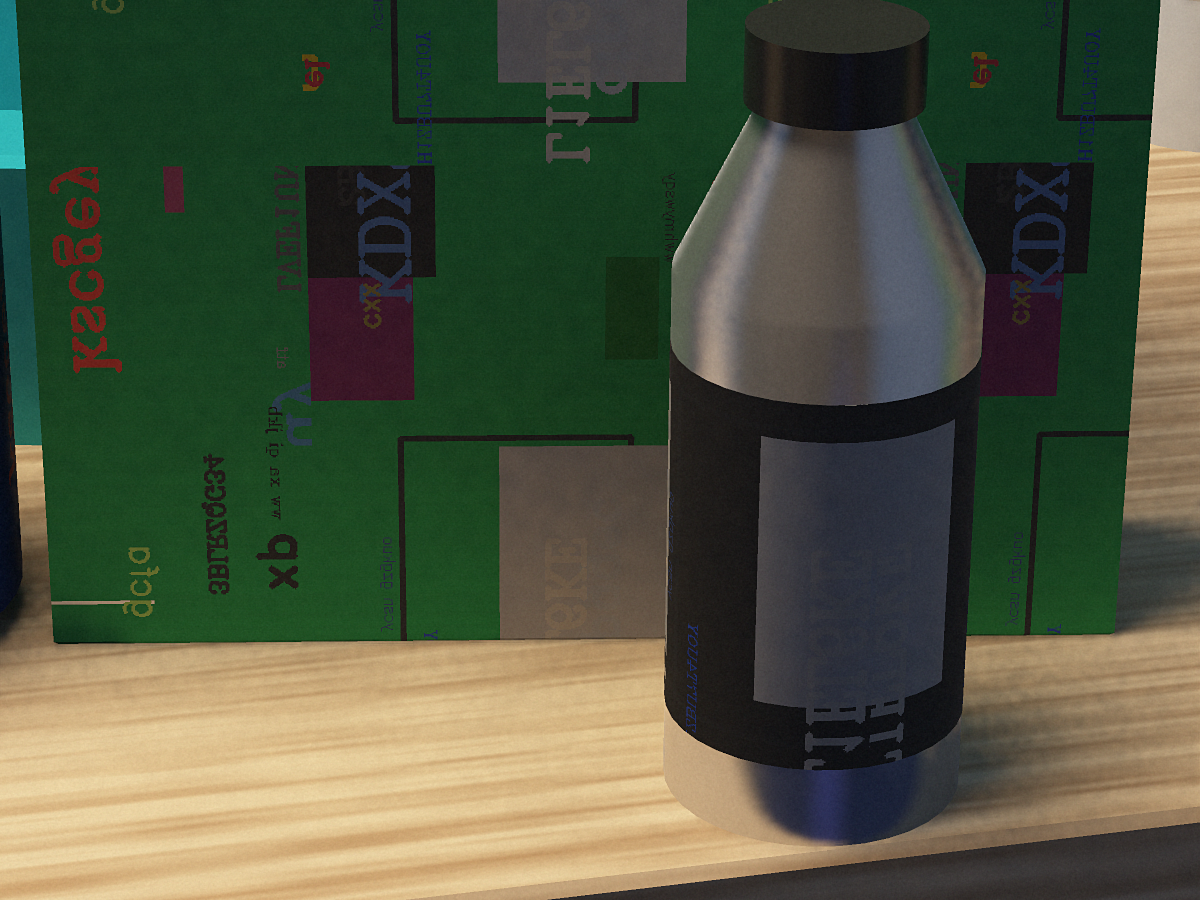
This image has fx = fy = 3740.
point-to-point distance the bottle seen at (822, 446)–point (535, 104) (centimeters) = 9
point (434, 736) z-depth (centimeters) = 68
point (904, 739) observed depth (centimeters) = 64
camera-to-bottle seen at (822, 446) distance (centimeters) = 61
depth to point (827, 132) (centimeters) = 60
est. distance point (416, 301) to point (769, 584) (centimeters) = 10
